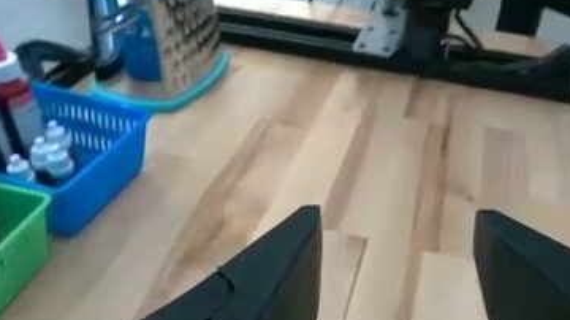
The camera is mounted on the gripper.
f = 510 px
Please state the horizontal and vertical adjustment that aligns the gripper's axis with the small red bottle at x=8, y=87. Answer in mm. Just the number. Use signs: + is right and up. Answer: [-287, -45]
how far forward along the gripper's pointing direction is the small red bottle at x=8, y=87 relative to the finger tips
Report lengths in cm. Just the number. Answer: 30.0
